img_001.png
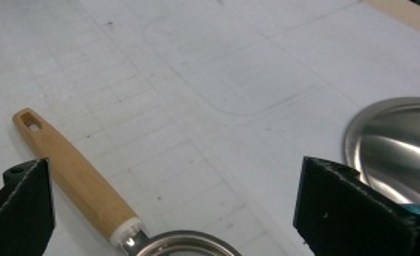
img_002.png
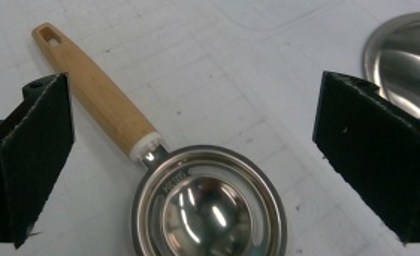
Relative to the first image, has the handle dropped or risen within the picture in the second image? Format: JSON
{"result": "risen"}
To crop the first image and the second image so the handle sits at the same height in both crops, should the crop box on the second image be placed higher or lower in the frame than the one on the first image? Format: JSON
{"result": "higher"}
